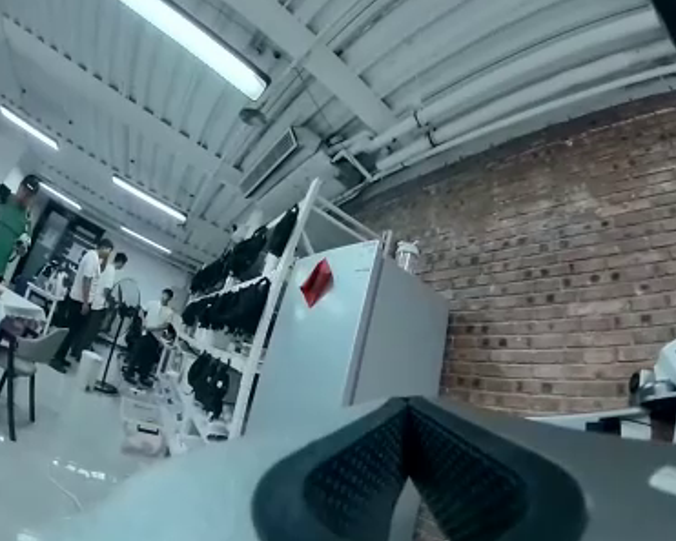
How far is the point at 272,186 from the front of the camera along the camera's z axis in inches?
108.73

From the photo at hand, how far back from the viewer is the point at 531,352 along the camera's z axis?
2.833ft

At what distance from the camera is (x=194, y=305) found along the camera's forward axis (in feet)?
8.804

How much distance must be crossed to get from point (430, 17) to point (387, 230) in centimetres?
135.1

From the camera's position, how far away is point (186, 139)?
9.137 ft

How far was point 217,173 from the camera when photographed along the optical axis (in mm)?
3044

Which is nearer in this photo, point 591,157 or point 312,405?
point 312,405

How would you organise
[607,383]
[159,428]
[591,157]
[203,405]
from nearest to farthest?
[607,383], [591,157], [203,405], [159,428]

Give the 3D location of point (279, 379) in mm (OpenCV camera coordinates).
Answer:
(-221, 397, 983)

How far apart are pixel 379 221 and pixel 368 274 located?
1269mm

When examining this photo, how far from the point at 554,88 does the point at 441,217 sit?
951 mm

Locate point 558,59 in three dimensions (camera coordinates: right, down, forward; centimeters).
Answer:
(96.0, -99.6, 80.7)

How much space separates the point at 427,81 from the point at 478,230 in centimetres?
112.0

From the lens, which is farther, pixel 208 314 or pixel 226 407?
pixel 208 314

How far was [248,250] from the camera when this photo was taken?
177.3cm

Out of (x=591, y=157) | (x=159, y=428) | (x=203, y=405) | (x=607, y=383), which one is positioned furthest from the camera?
(x=159, y=428)

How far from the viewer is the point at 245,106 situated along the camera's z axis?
7.286ft

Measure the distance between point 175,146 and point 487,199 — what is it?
10.288 ft

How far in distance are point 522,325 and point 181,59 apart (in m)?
2.989

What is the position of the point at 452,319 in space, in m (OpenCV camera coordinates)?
(0.538, 0.239, 1.214)

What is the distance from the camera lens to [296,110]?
213.6cm

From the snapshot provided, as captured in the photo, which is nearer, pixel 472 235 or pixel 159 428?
pixel 472 235

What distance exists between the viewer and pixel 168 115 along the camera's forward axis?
2513 mm
